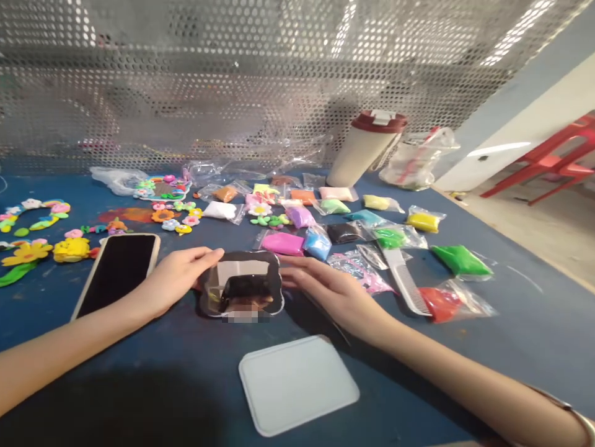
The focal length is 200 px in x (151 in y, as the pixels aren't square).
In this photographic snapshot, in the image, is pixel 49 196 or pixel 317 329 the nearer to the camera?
pixel 317 329

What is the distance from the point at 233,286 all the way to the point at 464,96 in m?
0.720

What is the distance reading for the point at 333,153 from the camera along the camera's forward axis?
550 mm

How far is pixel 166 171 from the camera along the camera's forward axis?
0.451 meters

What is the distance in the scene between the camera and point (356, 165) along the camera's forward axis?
48.0 centimetres

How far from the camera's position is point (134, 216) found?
306 mm

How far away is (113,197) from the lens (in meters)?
0.332

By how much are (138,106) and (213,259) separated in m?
1.556

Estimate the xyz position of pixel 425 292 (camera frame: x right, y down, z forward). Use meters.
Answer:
(0.163, 0.124, 0.324)

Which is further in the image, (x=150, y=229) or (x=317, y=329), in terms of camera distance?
(x=150, y=229)

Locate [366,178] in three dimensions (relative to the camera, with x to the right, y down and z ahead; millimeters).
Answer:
(176, -164, 611)

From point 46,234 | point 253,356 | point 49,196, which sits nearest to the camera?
point 253,356

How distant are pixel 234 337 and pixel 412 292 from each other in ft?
0.814

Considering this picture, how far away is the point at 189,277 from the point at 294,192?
34.4 centimetres

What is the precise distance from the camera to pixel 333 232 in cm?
38.2

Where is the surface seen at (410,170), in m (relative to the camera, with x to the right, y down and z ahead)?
(0.258, -0.169, 0.569)

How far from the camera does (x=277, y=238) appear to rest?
0.337 metres

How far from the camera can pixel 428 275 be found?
363 mm

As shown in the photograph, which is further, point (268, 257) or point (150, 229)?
point (150, 229)

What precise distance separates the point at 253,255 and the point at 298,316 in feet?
0.385

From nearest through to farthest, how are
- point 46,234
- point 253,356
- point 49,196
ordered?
point 253,356 < point 46,234 < point 49,196

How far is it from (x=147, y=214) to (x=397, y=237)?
17.97 inches

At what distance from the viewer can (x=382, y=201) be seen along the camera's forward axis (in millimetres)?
484
